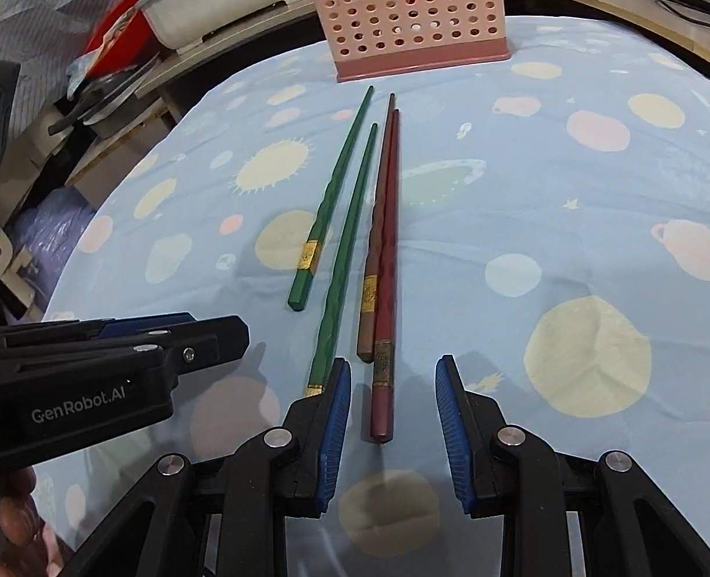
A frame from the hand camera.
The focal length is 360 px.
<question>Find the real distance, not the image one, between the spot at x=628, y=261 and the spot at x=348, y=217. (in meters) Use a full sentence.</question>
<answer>A straight line from the spot at x=628, y=261 to the spot at x=348, y=217 would be 0.150 m long.</answer>
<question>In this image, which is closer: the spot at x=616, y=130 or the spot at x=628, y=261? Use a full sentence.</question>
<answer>Checking the spot at x=616, y=130 against the spot at x=628, y=261, the one with less depth is the spot at x=628, y=261.</answer>
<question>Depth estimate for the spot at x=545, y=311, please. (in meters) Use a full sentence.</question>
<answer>The estimated depth of the spot at x=545, y=311 from the camera is 0.133 m.</answer>
